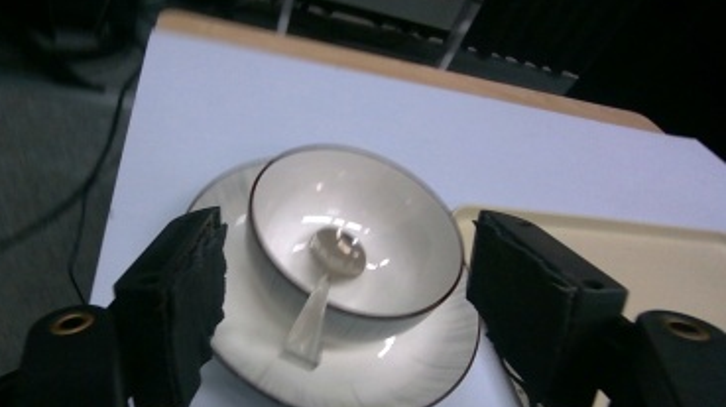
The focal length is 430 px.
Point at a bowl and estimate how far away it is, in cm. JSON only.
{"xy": [327, 185], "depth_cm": 25.4}
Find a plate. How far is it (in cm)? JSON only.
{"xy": [380, 378], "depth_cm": 22.3}
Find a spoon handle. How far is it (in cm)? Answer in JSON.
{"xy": [313, 311], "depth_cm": 18.4}
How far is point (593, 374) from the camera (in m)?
0.073
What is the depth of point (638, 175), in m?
0.521
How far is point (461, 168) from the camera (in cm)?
41.3
